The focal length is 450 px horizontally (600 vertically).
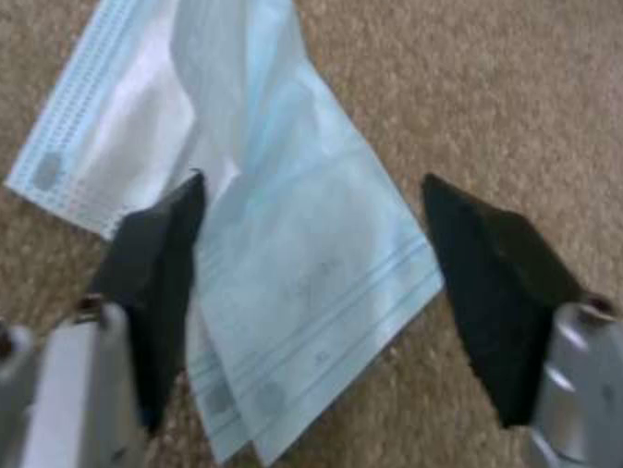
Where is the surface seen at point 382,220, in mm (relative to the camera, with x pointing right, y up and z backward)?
(31, 5, -202)

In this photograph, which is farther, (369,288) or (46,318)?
(369,288)

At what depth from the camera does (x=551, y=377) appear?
84 millimetres

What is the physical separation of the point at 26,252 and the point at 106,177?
0.111 feet

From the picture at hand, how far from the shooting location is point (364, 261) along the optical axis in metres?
0.196

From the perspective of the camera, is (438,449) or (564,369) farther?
(438,449)

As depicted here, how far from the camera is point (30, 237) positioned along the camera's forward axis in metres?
0.154

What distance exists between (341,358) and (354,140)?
0.073 m

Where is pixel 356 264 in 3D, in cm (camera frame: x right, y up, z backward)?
(1.9, -1.0, -19.4)

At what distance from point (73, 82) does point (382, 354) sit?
0.489ft

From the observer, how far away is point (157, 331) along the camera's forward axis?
0.276ft

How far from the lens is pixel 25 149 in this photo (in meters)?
0.159

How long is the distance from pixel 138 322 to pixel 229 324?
0.093 meters

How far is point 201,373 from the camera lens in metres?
0.163

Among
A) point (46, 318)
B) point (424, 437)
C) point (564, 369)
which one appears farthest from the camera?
point (424, 437)

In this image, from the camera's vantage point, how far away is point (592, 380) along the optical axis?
0.076 metres

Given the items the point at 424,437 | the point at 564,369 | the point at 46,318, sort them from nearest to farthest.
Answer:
the point at 564,369 < the point at 46,318 < the point at 424,437

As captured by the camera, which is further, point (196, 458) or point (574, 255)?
point (574, 255)

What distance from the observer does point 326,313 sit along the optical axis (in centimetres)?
18.5

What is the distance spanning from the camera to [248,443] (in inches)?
6.34

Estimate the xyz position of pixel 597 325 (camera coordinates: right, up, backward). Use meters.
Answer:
(0.048, -0.011, -0.079)

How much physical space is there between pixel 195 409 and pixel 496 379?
0.103m

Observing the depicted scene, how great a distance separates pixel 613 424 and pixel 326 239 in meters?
0.128
